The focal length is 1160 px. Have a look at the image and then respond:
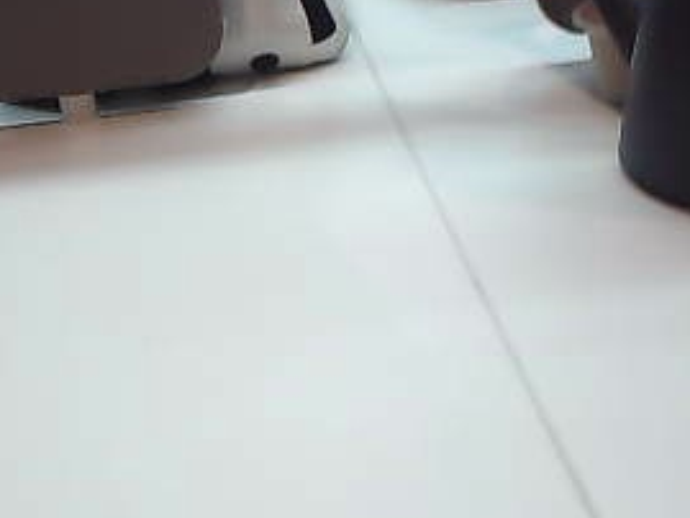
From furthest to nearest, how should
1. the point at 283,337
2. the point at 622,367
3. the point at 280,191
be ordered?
1. the point at 280,191
2. the point at 283,337
3. the point at 622,367

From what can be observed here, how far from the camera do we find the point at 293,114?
73.6cm

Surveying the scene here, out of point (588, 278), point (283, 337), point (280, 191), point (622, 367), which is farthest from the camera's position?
point (280, 191)

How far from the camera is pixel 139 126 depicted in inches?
29.06

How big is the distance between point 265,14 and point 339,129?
0.13 metres

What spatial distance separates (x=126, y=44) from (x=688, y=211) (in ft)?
1.18

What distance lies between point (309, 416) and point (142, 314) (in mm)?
117

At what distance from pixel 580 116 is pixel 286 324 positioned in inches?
11.03

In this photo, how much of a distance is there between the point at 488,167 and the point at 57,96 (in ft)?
0.96

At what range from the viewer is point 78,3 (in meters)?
0.72

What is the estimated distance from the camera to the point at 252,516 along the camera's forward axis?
37.4 centimetres

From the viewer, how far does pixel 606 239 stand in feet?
1.78

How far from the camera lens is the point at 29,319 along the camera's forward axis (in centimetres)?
50.8

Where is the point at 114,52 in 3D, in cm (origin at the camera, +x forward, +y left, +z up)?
(73.4, 14.6, 13.1)

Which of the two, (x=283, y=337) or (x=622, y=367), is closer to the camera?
(x=622, y=367)

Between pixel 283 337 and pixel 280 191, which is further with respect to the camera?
pixel 280 191

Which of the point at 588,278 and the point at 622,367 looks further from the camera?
the point at 588,278

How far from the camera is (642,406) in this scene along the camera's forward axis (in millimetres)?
420

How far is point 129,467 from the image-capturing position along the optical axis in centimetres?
40.2

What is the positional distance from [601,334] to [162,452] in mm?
178

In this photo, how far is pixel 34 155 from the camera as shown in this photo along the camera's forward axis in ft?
2.31

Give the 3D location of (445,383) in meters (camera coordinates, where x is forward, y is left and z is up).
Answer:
(0.440, -0.037, -0.047)

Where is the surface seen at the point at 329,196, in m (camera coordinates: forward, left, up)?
(0.614, 0.008, 0.033)
